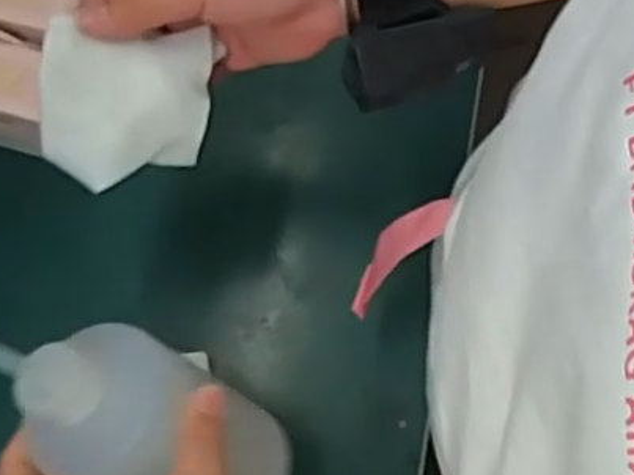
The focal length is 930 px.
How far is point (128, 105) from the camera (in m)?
0.420
